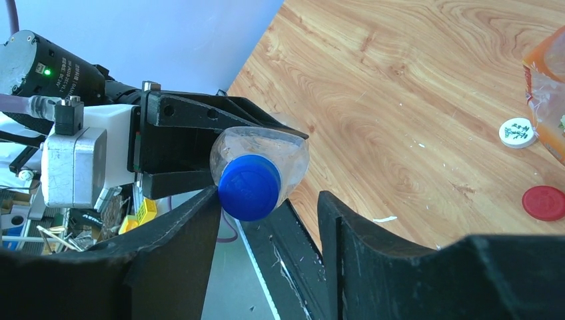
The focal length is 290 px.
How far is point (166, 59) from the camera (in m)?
0.695
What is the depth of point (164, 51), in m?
0.683
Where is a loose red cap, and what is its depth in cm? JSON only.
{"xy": [544, 203], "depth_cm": 26.0}
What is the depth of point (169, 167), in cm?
22.1
